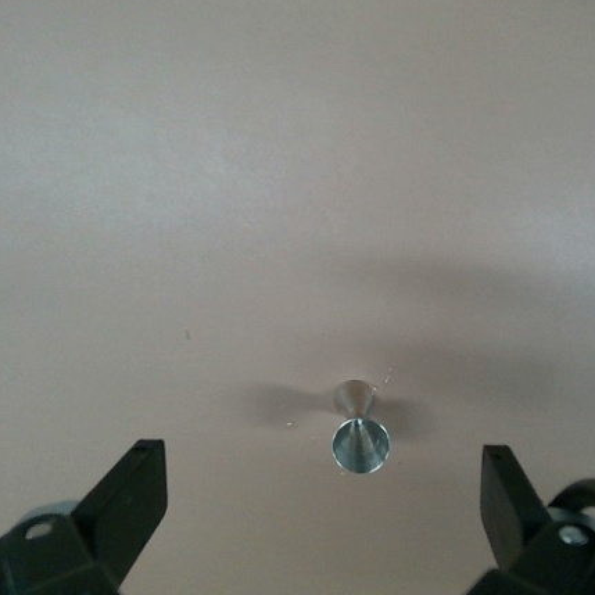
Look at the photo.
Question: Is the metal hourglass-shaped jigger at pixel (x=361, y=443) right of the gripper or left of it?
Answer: Right.

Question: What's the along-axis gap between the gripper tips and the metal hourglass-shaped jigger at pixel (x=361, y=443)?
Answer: About 288 millimetres.

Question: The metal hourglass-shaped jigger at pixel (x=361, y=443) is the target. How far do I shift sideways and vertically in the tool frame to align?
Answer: Right by 13 millimetres, down by 113 millimetres.

